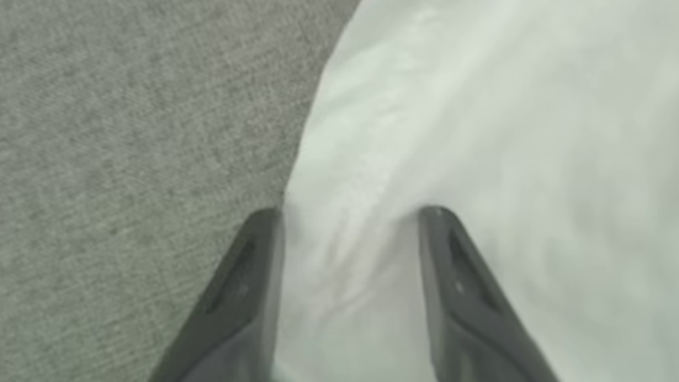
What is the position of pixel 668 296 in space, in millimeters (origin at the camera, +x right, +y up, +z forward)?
(58, -19, 107)

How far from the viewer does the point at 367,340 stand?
4.38 inches

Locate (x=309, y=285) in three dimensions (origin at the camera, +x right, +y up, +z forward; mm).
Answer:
(-5, -18, 112)

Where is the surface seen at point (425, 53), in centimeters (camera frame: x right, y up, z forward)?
(1.6, 2.6, 11.4)

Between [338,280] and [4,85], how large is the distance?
0.08 meters

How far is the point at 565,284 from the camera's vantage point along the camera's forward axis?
10.9cm

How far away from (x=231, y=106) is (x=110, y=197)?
3.0cm

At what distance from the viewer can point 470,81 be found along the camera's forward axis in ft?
0.37

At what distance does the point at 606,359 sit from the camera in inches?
4.27

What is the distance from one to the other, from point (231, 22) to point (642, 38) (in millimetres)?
78

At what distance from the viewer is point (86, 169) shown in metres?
0.12

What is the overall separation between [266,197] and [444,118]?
0.04m

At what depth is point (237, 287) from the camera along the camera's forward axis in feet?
0.29

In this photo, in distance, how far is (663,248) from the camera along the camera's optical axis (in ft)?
0.35

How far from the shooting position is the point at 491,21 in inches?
4.46

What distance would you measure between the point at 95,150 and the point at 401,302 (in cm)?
6.6

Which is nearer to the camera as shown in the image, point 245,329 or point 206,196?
point 245,329

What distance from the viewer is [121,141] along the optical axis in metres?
0.12

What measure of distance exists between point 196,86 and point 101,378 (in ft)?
0.19

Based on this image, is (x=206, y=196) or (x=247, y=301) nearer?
(x=247, y=301)
